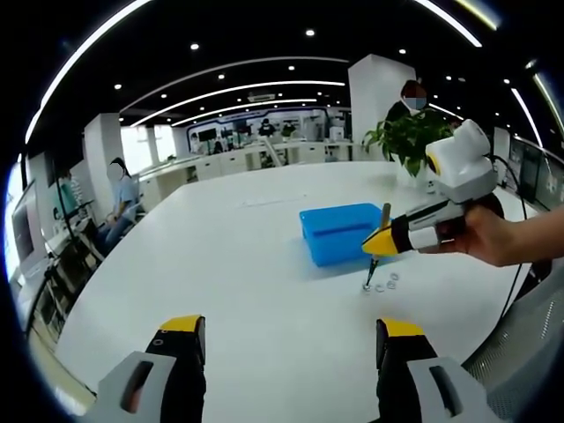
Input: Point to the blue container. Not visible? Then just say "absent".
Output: 339,231
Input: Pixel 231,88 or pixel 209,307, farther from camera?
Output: Pixel 231,88
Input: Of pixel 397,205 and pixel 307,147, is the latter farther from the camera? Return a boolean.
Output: True
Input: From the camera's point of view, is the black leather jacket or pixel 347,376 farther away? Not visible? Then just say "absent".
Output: absent
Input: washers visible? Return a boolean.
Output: True
